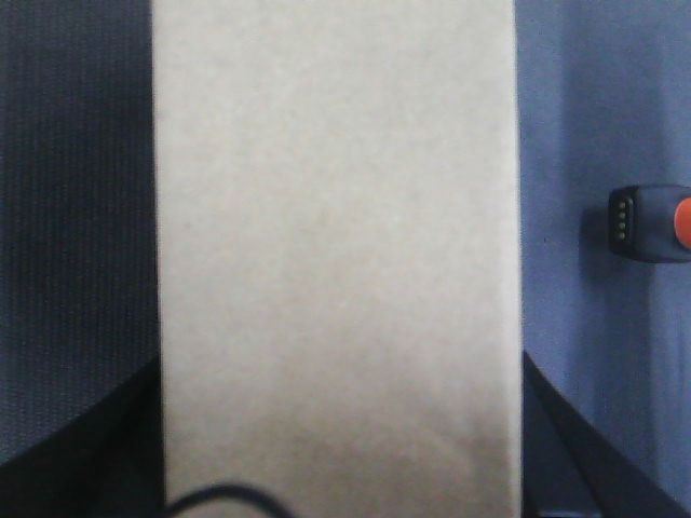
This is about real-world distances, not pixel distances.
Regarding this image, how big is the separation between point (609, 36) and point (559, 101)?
0.245ft

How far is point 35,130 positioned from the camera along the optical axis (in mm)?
199

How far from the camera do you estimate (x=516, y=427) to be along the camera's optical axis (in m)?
0.072

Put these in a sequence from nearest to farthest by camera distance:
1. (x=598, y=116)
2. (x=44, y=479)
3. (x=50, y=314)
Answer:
1. (x=44, y=479)
2. (x=50, y=314)
3. (x=598, y=116)

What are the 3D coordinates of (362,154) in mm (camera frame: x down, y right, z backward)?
(-11, 4, -75)

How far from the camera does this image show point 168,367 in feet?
0.247

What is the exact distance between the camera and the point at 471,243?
0.075 metres

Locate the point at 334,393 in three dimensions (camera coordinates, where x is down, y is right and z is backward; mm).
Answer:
(22, 0, -73)

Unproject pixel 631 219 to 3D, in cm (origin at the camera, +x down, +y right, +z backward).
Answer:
(-1.0, 17.8, -32.2)

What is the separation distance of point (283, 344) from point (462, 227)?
3.0 cm

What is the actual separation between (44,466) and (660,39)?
0.467 m

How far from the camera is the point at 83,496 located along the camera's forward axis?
66 mm

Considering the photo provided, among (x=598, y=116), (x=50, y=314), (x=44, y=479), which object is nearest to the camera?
(x=44, y=479)

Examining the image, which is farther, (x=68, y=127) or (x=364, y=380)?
(x=68, y=127)

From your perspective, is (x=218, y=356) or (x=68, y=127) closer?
(x=218, y=356)

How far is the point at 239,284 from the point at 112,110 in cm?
16.6

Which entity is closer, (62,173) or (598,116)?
(62,173)

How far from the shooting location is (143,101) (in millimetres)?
218

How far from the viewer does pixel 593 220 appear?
349mm

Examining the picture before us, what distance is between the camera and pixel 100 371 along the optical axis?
208 mm

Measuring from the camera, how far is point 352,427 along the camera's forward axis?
0.072 meters

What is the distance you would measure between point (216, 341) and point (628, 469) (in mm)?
56
